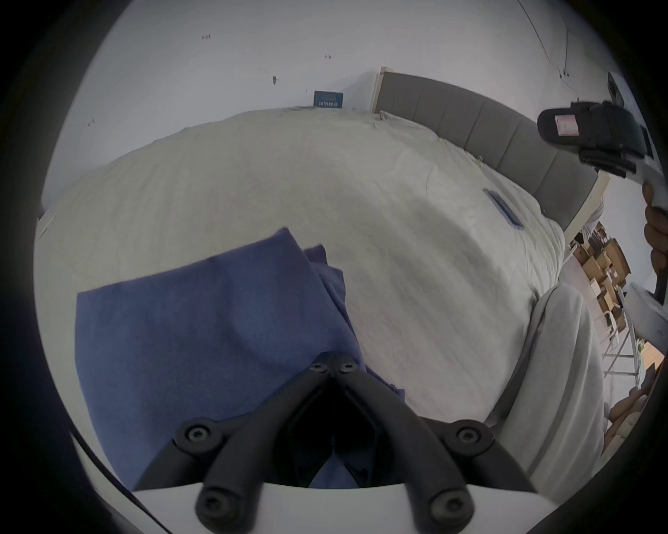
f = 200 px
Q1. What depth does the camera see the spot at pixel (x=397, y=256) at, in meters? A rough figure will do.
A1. 0.22

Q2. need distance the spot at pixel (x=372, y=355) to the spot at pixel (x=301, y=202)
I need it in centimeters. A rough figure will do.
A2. 20

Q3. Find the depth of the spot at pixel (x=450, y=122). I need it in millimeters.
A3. 567

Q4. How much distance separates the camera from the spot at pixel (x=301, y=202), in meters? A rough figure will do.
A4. 0.25

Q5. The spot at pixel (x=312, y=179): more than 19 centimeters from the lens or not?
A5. Yes

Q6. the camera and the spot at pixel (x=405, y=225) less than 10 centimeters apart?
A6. No

